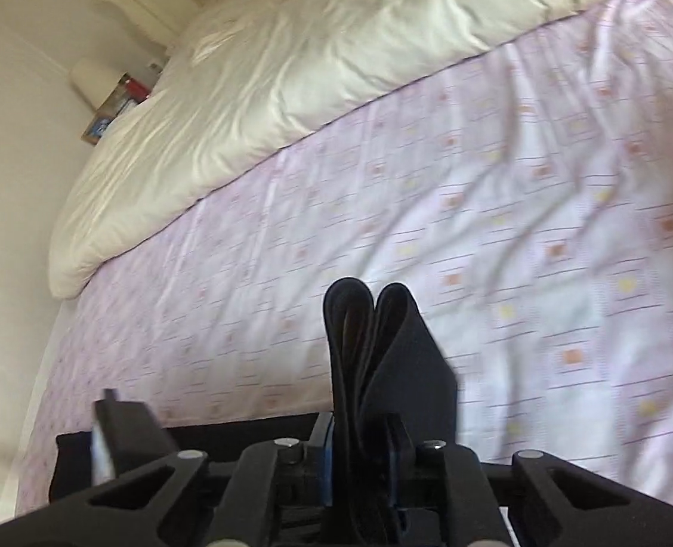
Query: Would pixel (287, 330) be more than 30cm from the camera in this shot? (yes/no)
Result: yes
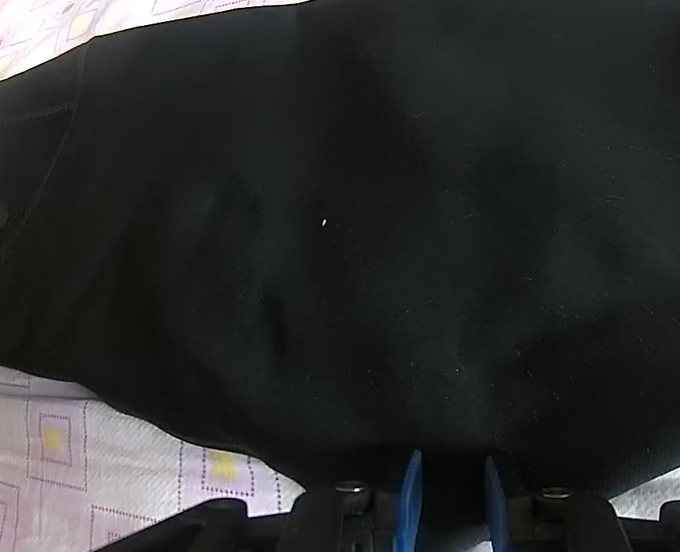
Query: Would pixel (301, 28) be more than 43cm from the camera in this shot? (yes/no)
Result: no
